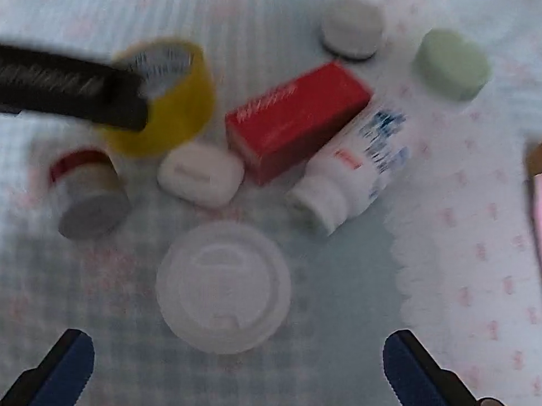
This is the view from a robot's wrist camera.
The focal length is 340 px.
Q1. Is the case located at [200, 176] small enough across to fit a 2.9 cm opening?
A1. no

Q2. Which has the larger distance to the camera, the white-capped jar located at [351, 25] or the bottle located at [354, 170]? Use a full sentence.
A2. Comparing the white-capped jar located at [351, 25] with the bottle located at [354, 170], the object at greater depth is the white-capped jar.

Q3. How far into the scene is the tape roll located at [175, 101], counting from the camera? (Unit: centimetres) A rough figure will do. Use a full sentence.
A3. The z-distance from the camera to the tape roll located at [175, 101] is 21 cm.

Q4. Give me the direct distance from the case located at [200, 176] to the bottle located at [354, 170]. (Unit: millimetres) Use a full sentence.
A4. Measured in 3D, the distance from the case located at [200, 176] to the bottle located at [354, 170] is 98 mm.

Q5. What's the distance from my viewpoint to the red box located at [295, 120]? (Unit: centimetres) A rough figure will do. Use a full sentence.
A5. The estimated depth of the red box located at [295, 120] from the camera is 21 cm.

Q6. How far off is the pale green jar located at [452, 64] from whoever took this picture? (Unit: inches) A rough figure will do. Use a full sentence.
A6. In camera coordinates, the pale green jar located at [452, 64] has a depth of 8 in.

